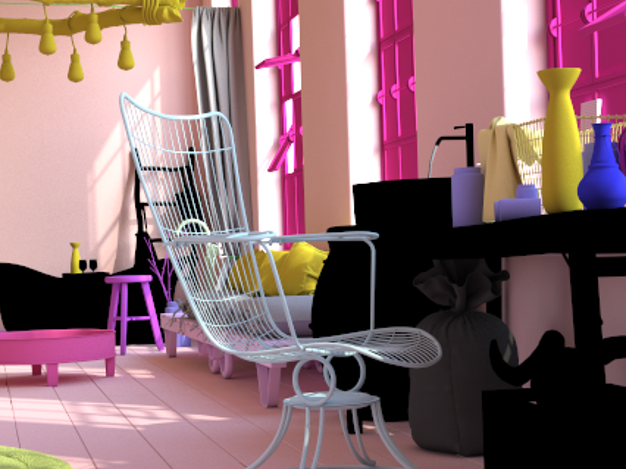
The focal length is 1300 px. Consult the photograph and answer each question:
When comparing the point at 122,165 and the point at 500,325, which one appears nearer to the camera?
the point at 500,325

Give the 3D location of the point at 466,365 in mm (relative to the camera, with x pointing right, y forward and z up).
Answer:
(537, 4594, -459)

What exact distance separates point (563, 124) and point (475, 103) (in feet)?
7.20

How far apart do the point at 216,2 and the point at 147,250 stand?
2.35m

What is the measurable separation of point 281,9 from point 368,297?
16.8 ft

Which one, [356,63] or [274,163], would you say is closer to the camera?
[356,63]

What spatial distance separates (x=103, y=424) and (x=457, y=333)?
73.6 inches

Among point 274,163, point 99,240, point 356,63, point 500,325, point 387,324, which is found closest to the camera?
point 500,325

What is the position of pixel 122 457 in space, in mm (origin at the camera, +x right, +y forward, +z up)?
(-698, 4746, -819)

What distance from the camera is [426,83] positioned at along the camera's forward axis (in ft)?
20.5

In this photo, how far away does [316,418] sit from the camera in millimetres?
5744

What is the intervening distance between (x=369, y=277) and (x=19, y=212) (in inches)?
278

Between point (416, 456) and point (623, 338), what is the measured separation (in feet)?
3.12

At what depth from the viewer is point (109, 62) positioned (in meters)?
12.1

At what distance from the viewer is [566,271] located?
4.82m

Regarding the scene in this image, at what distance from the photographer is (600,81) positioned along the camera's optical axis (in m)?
4.98

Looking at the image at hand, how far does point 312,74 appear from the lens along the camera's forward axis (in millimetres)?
8351

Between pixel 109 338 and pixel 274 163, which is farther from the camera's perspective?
pixel 274 163

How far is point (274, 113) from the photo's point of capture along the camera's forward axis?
33.3 feet

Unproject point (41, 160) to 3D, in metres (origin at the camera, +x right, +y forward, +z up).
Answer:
(-2.50, 11.92, 0.68)

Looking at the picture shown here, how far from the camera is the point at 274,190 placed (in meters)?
10.2

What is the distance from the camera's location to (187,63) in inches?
483

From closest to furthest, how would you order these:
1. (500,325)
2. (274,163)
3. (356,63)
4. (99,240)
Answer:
(500,325), (356,63), (274,163), (99,240)
